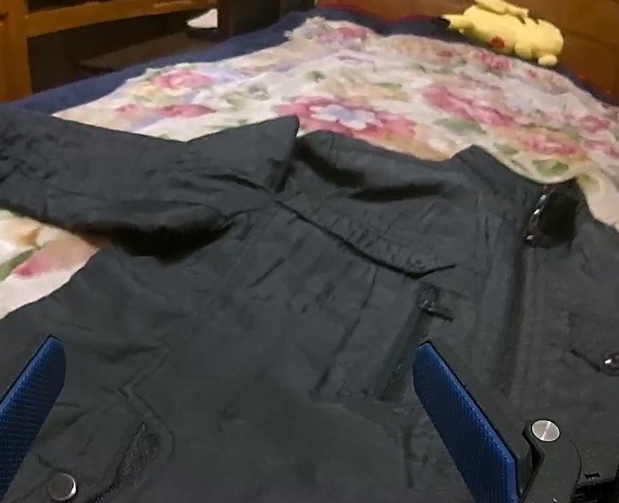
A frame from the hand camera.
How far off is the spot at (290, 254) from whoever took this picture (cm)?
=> It's about 29.2cm away.
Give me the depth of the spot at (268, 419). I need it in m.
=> The camera is 0.186m from the spot at (268, 419).
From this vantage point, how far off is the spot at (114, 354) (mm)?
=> Around 205mm.
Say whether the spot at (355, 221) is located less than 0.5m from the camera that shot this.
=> Yes
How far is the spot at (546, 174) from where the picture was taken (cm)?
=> Depth: 52.5cm.
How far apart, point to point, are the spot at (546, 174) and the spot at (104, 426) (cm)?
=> approx 59.2cm
